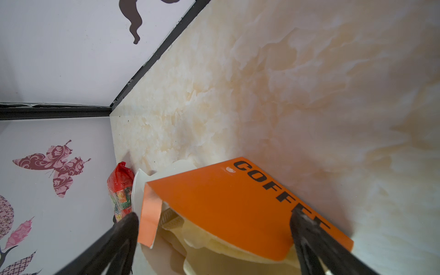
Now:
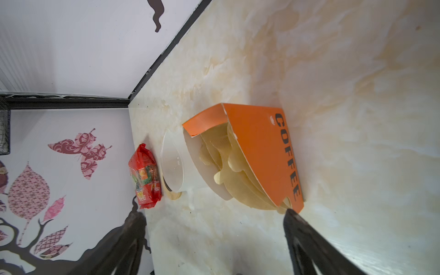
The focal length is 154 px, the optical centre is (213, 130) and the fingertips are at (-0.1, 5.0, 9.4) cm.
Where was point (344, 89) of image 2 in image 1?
[352, 157]
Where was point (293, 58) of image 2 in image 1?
[288, 104]
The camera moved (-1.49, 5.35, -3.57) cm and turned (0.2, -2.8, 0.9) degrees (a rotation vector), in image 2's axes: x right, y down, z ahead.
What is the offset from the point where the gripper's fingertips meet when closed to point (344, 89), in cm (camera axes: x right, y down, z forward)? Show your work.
Match in image 1: (352, 157)
Lens distortion: small
Without the rotation = (352, 157) rotated by (-0.2, 2.8, -0.9) degrees = (367, 156)
Disparity in y = 156 − 89 = 67 px
Pixels from centre = 156 − 130 = 26 px
Depth = (focal length × move down − pixels from centre × move ahead) ÷ disparity = (154 × 5.35 − 26 × (-3.57)) ÷ 67 = (823.9 − (-92.82)) ÷ 67 = 916.72 ÷ 67 = 13.7 cm
Right of the camera ≈ 11.7 cm
Down from the camera ≈ -3.4 cm
Offset = (right, down, depth) − fingertips = (11.7, -3.4, 13.7) − (-0.1, 5.0, 9.4) = (11.8, -8.4, 4.3) cm
Would closing now pinch that exact spot? no
